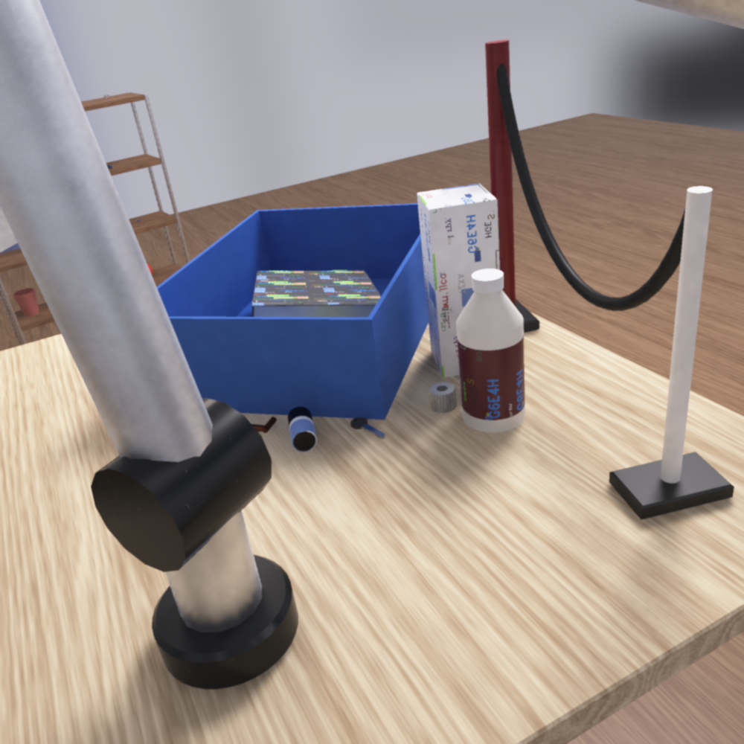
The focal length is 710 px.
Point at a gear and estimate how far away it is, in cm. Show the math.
Position in the image: (443, 397)
Edge pixels: (441, 382), (444, 413)
Size in pixels = √((444 − 441)² + (413 − 382)²) = 31 px
Physical size ≈ 3.4 cm
Depth = focal length × physical size / size in pixels = 710 × 3.4 / 31 = 77.9 cm
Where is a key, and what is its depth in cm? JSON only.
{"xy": [366, 427], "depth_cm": 75.5}
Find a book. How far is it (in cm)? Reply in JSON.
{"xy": [314, 294], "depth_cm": 90.8}
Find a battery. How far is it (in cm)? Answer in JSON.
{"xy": [302, 429], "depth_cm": 72.3}
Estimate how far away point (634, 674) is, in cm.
46.5
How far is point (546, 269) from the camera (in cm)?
339.7
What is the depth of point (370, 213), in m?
1.08
